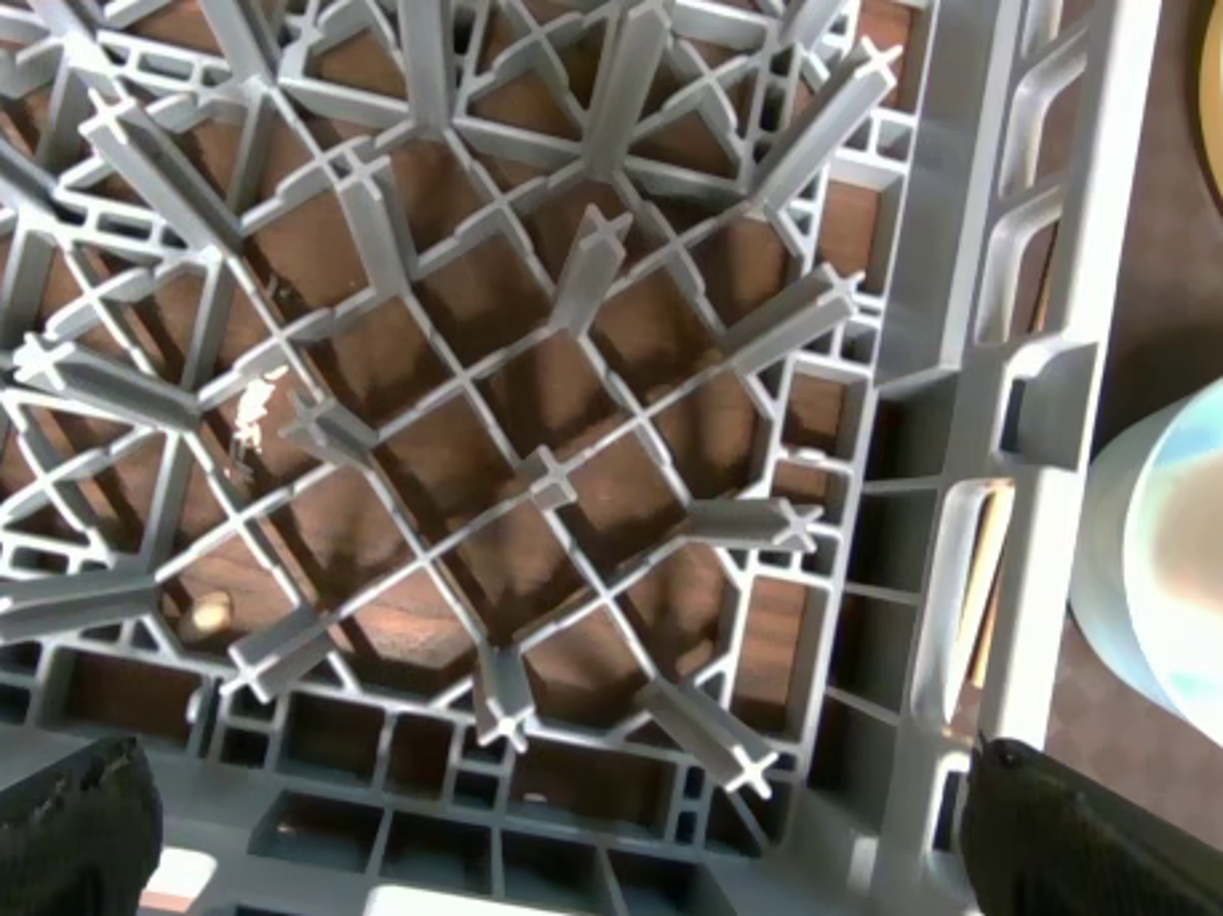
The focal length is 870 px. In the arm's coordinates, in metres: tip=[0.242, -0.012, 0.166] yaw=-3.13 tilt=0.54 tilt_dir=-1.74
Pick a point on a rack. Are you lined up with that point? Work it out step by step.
Rack: pixel (495, 482)
Going straight down, the gripper lands at: (490, 633)
Gap right in the picture ≈ 0.002 m
Gap up in the picture ≈ 0.047 m
Picture right, in the arm's axes = (cos(yaw), sin(yaw)) = (cos(-3.13), sin(-3.13)) = (-1.000, -0.012)
Picture up, in the arm's axes = (-sin(yaw), cos(yaw)) = (0.012, -1.000)
Move = gap right · picture right + gap up · picture up = 0.002 · (-1.000, -0.012) + 0.047 · (0.012, -1.000) = (-0.001, -0.047) m
Goal = tip + move = (0.242, -0.012) + (-0.001, -0.047) = (0.241, -0.059) m
Distance to move = √((-0.001)² + (-0.047)²) = 0.047 m
Lined up (within 0.02 m)? 0.047 ≥ 0.02, so no
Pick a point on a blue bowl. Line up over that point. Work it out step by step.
Blue bowl: pixel (1149, 575)
Going straight down, the gripper lands at: (490, 633)
Gap right in the picture ≈ 0.176 m
Gap up in the picture ≈ 0.020 m
Picture right, in the arm's axes = (cos(yaw), sin(yaw)) = (cos(-3.13), sin(-3.13)) = (-1.000, -0.012)
Picture up, in the arm's axes = (-sin(yaw), cos(yaw)) = (0.012, -1.000)
Move = gap right · picture right + gap up · picture up = 0.176 · (-1.000, -0.012) + 0.020 · (0.012, -1.000) = (-0.176, -0.022) m
Goal = tip + move = (0.242, -0.012) + (-0.176, -0.022) = (0.066, -0.034) m
Distance to move = √((-0.176)² + (-0.022)²) = 0.177 m
Lined up before the move (within 0.02 m)? 0.177 ≥ 0.02, so no
